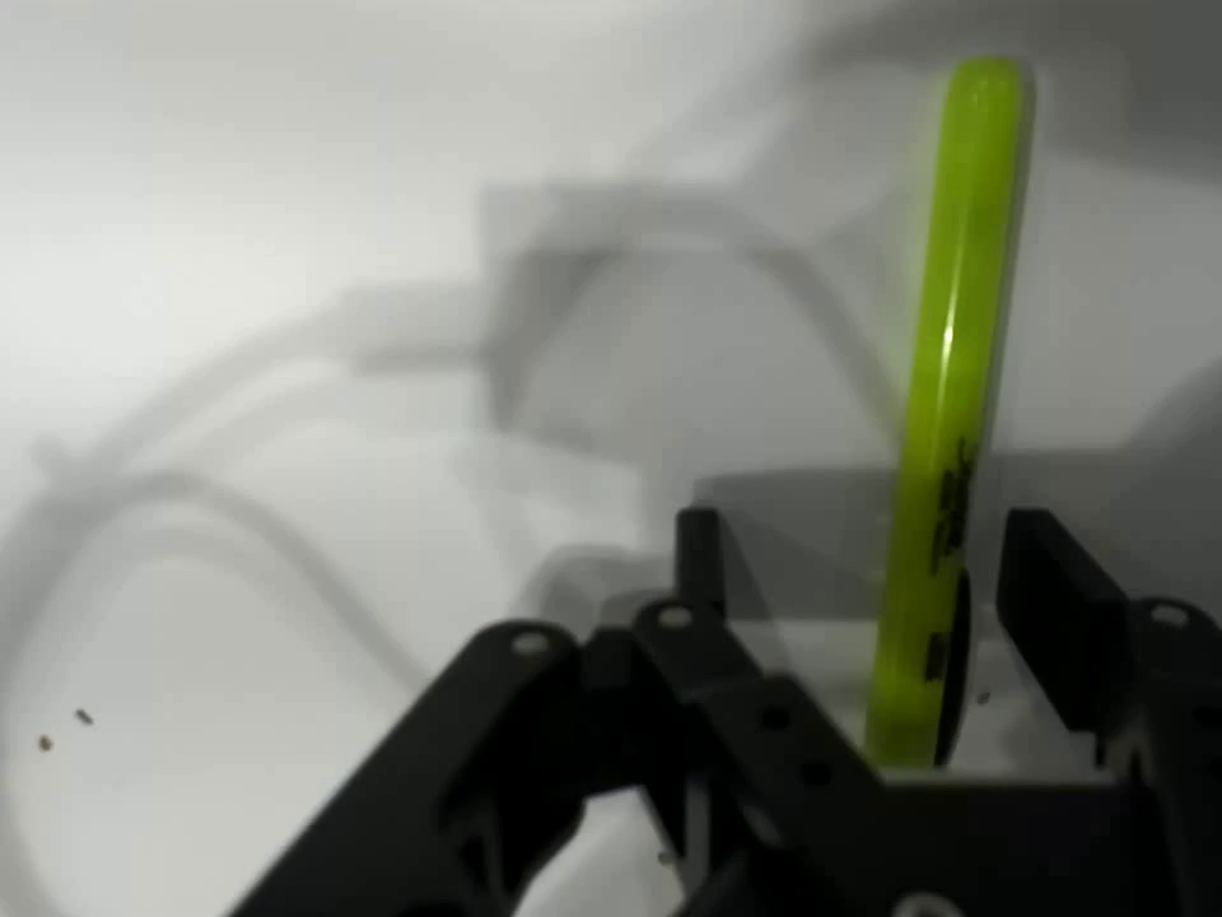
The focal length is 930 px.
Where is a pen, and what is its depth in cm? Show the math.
Pixel: (957, 345)
Edge pixels: (905, 410), (991, 420)
Span in pixels = sqrt((991 - 905)^2 + (420 - 410)^2) = 87 px
True span: about 1.4 cm
Depth = focal length * true span / span in pixels = 930 * 1.4 / 87 = 15.0 cm
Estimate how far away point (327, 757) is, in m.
0.176
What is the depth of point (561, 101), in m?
0.145
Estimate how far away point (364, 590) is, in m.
0.167
